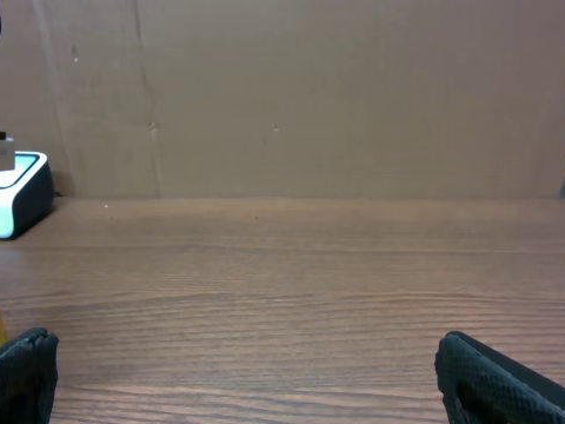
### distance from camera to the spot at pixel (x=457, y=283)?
about 43.7 centimeters

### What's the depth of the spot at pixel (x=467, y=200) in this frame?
about 64.7 centimeters

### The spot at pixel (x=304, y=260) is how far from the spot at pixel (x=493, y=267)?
about 22.3 centimeters

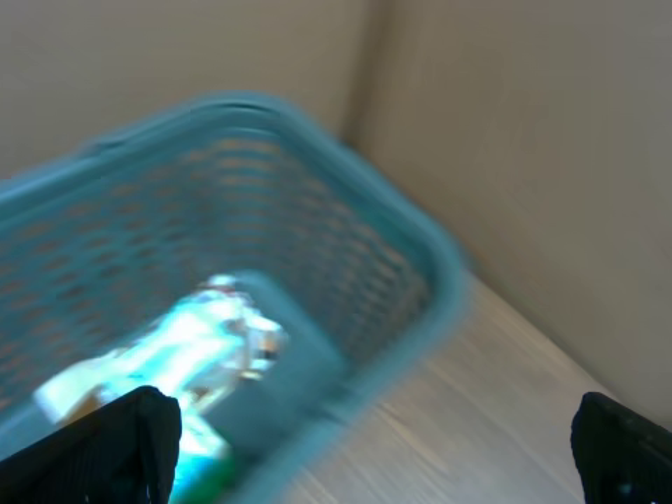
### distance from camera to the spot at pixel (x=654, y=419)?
about 59.6 centimeters

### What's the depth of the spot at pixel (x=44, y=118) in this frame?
about 44.1 centimeters

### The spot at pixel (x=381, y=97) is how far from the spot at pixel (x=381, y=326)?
about 40.1 centimeters

